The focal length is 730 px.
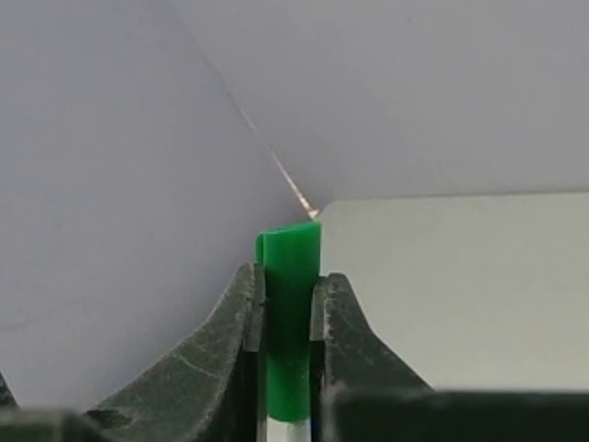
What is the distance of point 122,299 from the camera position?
2.806 feet

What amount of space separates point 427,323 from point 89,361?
402 millimetres

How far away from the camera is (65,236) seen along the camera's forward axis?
2.671ft

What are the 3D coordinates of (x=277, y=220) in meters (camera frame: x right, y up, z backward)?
(-0.023, 0.002, -0.992)

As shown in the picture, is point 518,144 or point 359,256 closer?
point 518,144

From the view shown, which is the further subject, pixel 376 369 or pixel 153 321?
pixel 153 321

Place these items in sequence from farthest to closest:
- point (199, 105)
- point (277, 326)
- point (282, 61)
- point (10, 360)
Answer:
point (199, 105)
point (282, 61)
point (10, 360)
point (277, 326)

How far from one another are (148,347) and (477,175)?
43.3 cm

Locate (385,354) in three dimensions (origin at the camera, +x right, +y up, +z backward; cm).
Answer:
(1.2, -1.8, -9.8)

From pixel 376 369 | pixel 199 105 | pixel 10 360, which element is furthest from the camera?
pixel 199 105

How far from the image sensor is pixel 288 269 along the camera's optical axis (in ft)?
0.48

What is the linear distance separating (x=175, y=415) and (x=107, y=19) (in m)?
0.83

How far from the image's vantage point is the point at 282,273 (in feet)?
0.48

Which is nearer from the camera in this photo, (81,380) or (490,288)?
(490,288)

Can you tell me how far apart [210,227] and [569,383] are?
535 mm

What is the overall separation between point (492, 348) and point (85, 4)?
58.4 cm

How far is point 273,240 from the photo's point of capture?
0.14 meters

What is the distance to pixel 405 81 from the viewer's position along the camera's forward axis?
727mm

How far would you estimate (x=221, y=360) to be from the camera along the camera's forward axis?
0.318 ft

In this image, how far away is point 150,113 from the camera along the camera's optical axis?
34.49 inches

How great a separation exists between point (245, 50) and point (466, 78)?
0.30m

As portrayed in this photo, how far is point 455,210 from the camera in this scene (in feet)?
2.52

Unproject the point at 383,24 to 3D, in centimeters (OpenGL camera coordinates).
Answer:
(8.7, 19.0, -69.2)
